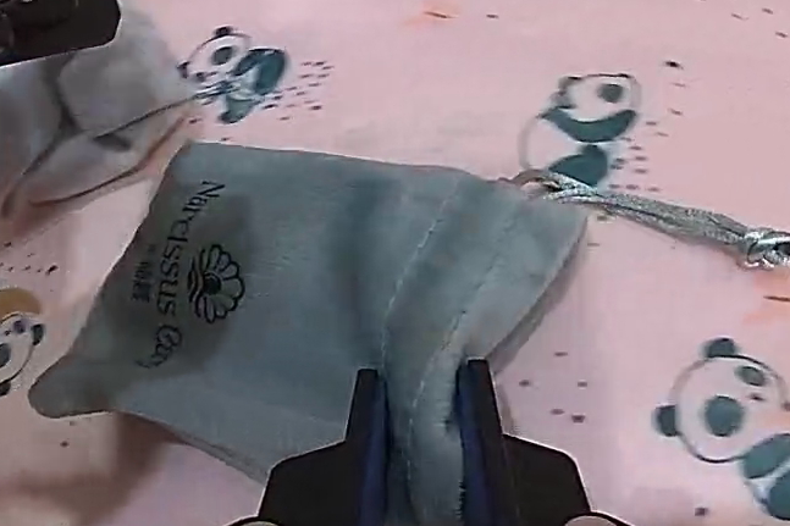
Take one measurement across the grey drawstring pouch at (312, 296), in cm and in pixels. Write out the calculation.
Physical span ≈ 6.2 cm
Edge pixels: (258, 478), (354, 157)
Apparent span = √((354 − 258)² + (478 − 157)²) = 335 px
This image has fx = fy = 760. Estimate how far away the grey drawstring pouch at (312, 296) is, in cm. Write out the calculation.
Distance from the camera = focal length × physical span / apparent span = 760 × 6.2 / 335 = 14.1 cm
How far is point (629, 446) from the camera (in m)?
0.118
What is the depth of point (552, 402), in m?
0.126
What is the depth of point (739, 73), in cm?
15.3
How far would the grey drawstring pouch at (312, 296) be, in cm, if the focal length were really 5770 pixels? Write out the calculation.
Distance from the camera = focal length × physical span / apparent span = 5770 × 6.2 / 335 = 106.8 cm
